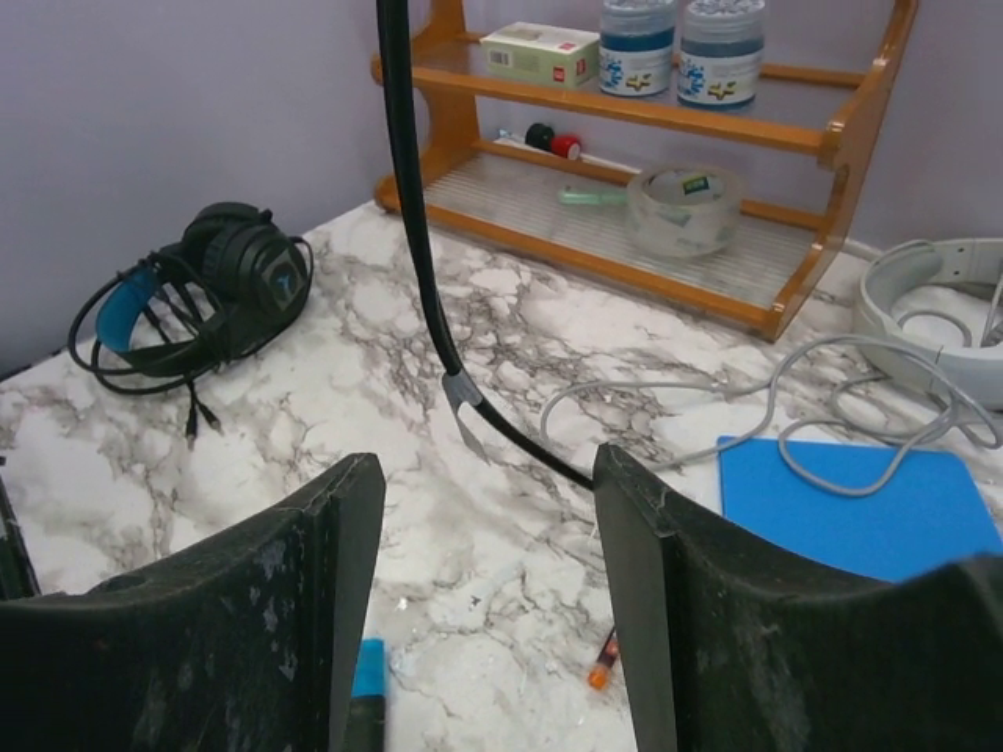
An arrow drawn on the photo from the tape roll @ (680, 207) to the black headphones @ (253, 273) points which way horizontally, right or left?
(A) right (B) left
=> (B) left
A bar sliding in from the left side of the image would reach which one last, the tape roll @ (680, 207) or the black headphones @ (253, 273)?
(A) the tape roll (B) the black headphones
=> (A) the tape roll
